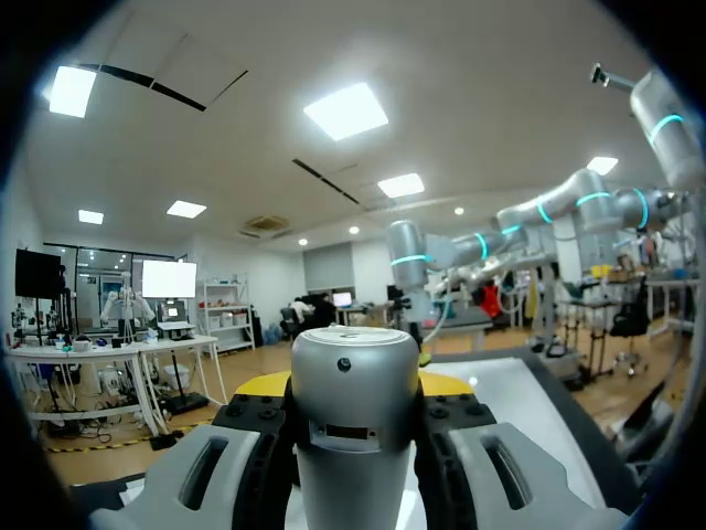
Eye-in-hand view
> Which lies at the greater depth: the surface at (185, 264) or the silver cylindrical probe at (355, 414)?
the surface at (185, 264)
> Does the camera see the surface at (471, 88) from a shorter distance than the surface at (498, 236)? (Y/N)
N
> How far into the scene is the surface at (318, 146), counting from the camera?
2.26 metres
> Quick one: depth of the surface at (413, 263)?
0.63 metres
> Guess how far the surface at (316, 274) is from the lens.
5.71 metres
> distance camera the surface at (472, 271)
1.66 metres
